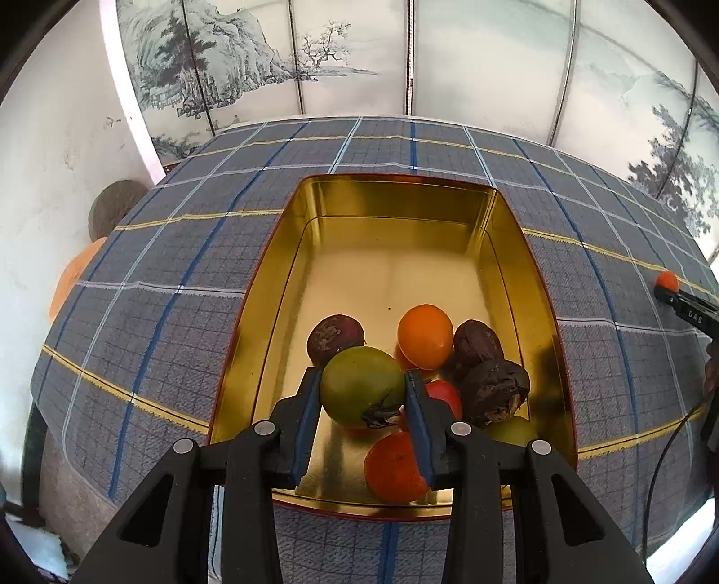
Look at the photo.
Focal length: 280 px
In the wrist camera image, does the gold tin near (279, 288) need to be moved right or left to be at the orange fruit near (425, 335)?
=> right
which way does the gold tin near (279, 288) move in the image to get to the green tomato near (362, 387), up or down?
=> down
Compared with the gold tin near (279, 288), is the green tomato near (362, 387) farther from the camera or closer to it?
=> closer
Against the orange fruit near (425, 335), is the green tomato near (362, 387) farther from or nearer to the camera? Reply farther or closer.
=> closer
